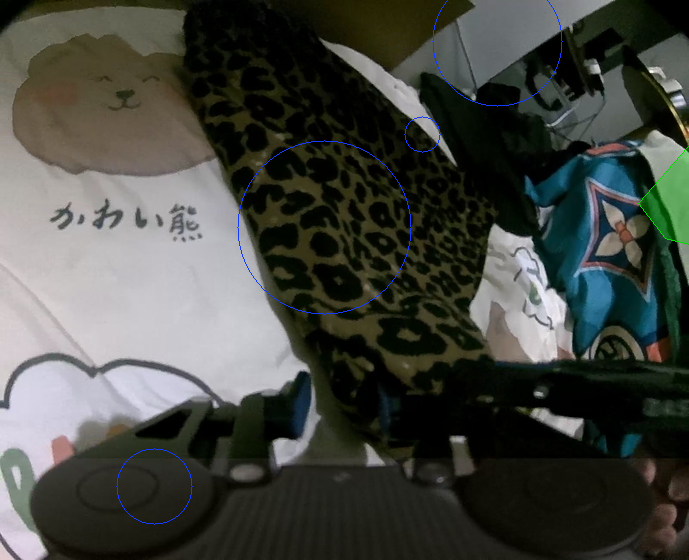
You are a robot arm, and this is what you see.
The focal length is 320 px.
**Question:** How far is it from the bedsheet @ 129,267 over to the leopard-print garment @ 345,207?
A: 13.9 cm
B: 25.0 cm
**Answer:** A: 13.9 cm

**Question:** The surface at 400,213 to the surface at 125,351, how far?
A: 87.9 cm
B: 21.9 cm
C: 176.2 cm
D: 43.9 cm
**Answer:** B: 21.9 cm

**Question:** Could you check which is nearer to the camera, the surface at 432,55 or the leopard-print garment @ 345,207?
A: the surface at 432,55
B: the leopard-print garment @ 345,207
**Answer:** B: the leopard-print garment @ 345,207

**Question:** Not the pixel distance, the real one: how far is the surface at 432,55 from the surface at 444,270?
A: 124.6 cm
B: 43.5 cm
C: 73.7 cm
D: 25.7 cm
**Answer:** B: 43.5 cm

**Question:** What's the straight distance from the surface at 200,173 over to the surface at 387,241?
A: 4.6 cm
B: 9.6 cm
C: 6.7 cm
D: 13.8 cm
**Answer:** D: 13.8 cm

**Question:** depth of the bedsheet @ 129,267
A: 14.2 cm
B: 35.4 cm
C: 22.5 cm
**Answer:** A: 14.2 cm

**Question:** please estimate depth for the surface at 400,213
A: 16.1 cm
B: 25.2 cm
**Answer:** B: 25.2 cm

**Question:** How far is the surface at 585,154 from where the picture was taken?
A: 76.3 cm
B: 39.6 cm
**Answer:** B: 39.6 cm

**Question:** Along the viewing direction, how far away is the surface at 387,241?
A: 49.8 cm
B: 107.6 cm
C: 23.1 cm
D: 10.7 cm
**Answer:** C: 23.1 cm

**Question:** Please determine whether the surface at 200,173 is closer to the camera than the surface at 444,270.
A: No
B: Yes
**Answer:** B: Yes

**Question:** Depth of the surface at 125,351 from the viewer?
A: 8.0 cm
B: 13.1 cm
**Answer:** B: 13.1 cm

